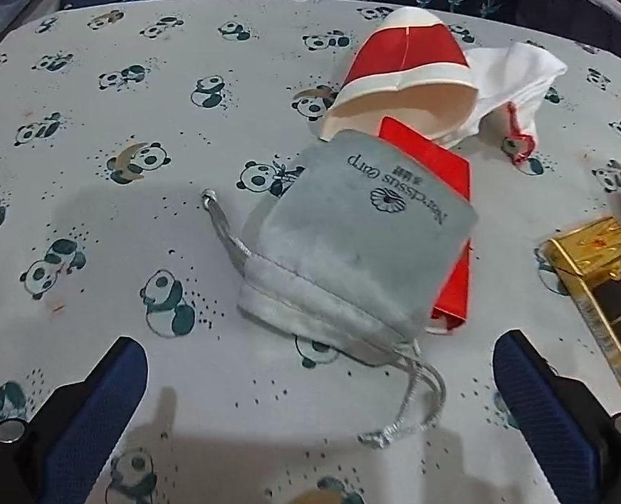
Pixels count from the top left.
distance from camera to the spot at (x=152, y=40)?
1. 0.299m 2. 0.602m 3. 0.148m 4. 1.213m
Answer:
1
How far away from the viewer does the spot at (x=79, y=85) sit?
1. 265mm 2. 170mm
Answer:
1
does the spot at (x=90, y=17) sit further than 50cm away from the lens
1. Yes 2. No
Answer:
2
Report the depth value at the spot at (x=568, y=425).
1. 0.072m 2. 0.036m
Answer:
1
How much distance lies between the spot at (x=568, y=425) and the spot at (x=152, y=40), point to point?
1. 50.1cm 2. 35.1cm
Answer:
2
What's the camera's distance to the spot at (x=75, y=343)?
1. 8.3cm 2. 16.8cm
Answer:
2
